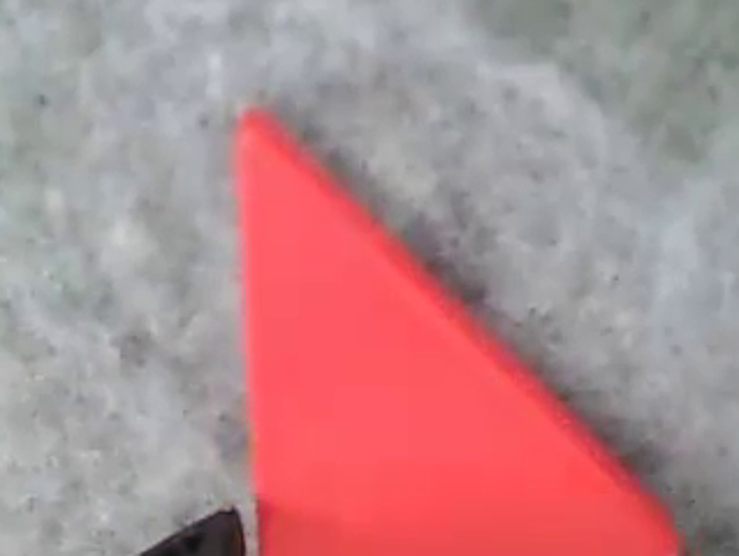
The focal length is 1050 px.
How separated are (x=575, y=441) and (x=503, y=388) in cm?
1.0

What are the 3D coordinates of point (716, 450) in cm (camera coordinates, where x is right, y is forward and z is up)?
(4.2, 13.1, -2.1)

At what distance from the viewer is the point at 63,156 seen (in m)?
0.117

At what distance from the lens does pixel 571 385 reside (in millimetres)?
128

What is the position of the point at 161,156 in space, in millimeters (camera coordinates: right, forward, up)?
(-23, 117, 14)

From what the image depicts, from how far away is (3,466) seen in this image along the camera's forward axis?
0.440ft

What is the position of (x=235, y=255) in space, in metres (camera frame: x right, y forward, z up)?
(-0.016, 0.122, 0.003)

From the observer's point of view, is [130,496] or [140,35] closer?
[140,35]

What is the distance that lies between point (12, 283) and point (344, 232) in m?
0.042

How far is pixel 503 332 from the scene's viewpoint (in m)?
0.125

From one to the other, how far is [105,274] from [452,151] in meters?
0.043

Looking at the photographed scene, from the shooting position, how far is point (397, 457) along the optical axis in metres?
0.115

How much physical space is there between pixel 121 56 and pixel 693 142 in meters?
0.061

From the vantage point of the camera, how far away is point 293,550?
0.120 meters

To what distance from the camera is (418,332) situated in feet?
0.373

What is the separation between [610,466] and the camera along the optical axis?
121 millimetres

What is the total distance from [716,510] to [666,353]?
24 mm

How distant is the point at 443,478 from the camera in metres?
0.116
